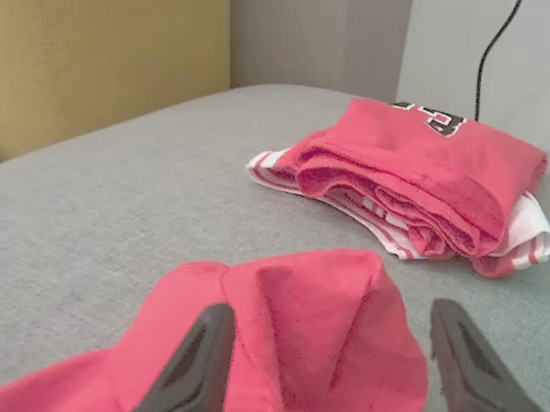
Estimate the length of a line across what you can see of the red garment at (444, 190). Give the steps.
True size ≈ 16.3 cm
Edges: (288, 149), (545, 218)
Size in pixels = sqrt((545 - 288)^2 + (218 - 149)^2) = 266 px
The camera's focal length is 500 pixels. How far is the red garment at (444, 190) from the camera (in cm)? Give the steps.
Distance from the camera = focal length * true size / size in pixels = 500 * 16.3 / 266 = 30.6 cm
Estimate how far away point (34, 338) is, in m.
0.213
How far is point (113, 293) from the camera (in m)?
0.241
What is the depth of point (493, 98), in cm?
79.4
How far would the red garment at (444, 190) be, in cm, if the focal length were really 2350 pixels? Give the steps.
Distance from the camera = focal length * true size / size in pixels = 2350 * 16.3 / 266 = 144.0 cm
